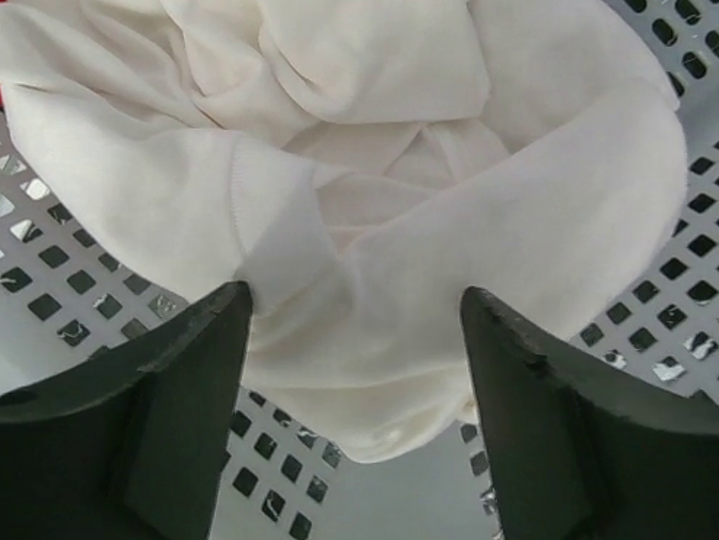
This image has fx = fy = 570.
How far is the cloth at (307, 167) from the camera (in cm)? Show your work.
Actual size ~ 17.0 cm
Edges: (35, 167), (684, 167)
Size in the image = 684 - 35 = 649 px
Distance = focal length * actual size / size in the image = 570 * 17.0 / 649 = 14.9 cm
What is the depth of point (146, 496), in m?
0.082
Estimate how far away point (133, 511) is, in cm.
7.8
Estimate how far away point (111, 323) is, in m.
0.158
